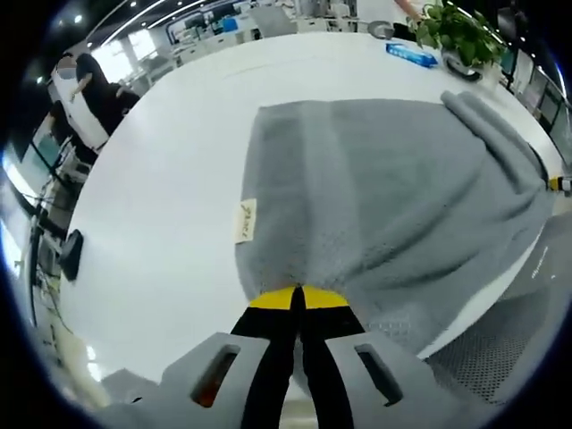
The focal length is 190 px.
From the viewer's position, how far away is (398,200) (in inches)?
5.45

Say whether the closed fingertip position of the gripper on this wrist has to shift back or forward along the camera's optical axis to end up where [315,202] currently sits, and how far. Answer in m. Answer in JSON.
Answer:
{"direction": "forward", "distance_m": 0.027}

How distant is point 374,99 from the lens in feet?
0.70

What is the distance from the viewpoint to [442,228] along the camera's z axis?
0.12 m

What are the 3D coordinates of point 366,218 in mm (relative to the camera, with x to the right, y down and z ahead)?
(56, 8, 136)

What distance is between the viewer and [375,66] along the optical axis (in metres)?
0.32

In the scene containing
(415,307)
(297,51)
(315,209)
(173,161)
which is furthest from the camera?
(297,51)

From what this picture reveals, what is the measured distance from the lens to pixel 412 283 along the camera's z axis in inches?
4.16

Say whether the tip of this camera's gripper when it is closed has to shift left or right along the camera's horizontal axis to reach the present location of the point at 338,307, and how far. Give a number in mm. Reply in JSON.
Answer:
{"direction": "right", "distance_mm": 25}

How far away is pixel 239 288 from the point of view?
129 millimetres

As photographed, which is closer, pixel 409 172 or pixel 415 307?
pixel 415 307

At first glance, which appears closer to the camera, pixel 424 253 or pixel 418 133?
pixel 424 253

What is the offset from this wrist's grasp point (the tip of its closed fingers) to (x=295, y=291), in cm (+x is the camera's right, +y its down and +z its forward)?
(0.4, -0.1, -2.1)

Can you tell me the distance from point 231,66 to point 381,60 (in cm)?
41.7

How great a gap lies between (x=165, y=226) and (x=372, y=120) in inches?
10.18

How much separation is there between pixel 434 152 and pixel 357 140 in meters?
0.09

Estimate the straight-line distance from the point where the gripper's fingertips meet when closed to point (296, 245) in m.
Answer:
0.03

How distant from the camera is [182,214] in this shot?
0.17m

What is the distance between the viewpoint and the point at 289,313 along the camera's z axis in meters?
0.08

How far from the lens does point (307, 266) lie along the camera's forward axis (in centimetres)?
12.6

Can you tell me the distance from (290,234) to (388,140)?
14.1 centimetres

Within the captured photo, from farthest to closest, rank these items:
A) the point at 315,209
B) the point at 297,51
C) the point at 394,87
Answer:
the point at 297,51
the point at 394,87
the point at 315,209

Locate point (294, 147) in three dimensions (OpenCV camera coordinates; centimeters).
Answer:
(0.2, -6.2, 18.7)

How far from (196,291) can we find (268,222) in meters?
0.09

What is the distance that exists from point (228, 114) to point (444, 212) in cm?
29.7

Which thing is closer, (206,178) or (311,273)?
(311,273)

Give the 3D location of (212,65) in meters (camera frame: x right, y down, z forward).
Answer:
(-0.286, -0.504, 0.487)
